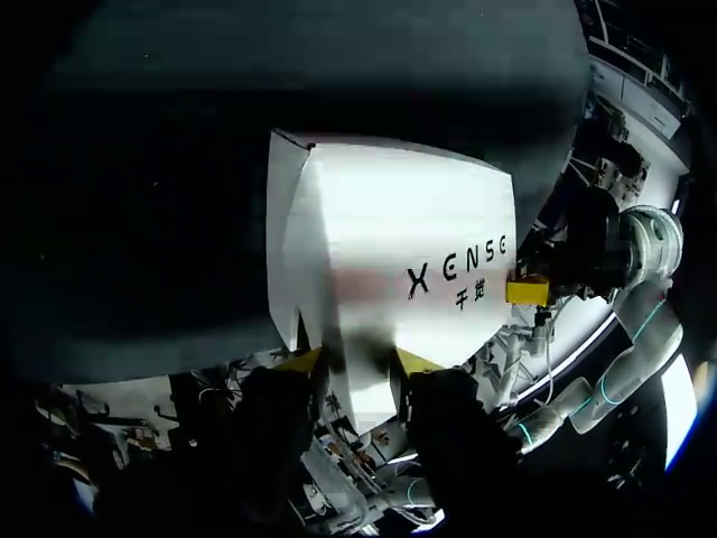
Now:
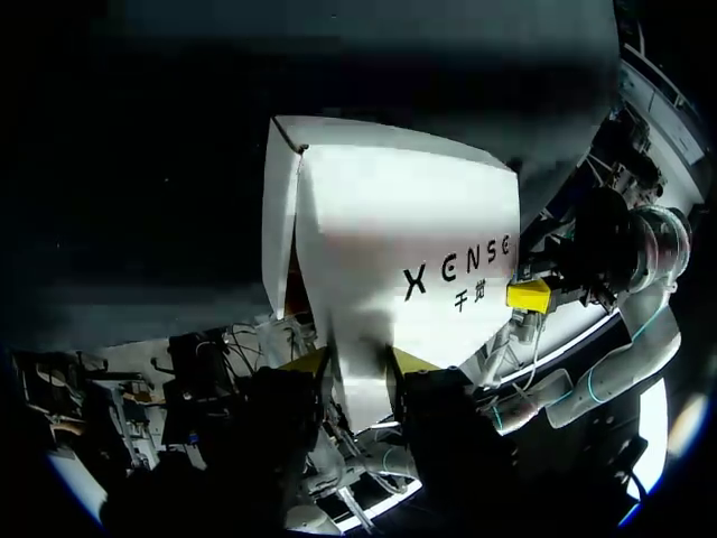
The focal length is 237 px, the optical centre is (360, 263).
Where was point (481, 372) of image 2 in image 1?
[496, 393]
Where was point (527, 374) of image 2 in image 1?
[543, 387]
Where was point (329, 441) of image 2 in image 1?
[347, 480]
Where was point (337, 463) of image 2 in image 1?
[358, 501]
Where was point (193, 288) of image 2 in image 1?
[186, 320]
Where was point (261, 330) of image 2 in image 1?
hidden
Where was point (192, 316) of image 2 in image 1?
[187, 353]
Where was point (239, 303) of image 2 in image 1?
[238, 338]
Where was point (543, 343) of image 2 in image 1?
[555, 353]
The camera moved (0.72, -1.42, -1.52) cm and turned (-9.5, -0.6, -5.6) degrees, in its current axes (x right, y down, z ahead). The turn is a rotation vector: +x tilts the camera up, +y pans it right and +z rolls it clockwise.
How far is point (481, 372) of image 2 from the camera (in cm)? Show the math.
Same point in image 1: (496, 393)
Lens distortion: too large to triangulate
Depth ≈ 127.0 cm
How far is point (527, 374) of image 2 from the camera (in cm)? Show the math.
Same point in image 1: (543, 387)
Lens distortion: too large to triangulate
Depth ≈ 396.7 cm
